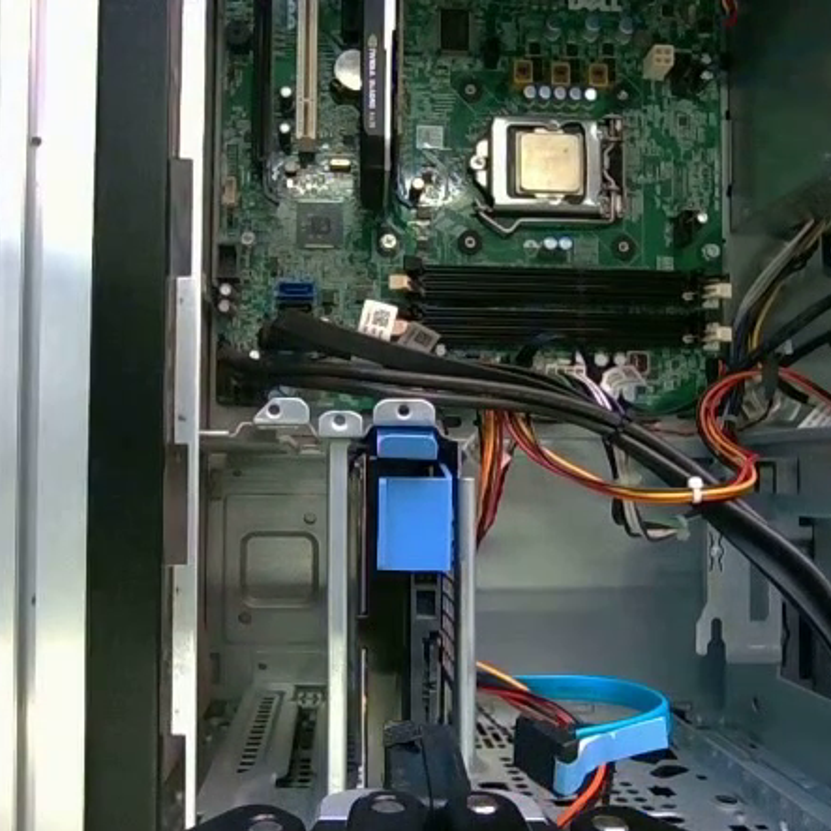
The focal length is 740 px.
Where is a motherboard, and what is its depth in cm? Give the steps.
Pixel: (483, 179)
Edges: (216, 204), (721, 204)
Apparent size = 721 - 216 = 505 px
Actual size ≈ 24.4 cm
Distance = focal length · actual size / apparent size = 740 · 24.4 / 505 = 35.8 cm
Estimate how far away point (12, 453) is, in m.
0.357
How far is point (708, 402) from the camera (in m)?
0.328
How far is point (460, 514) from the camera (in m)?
0.217
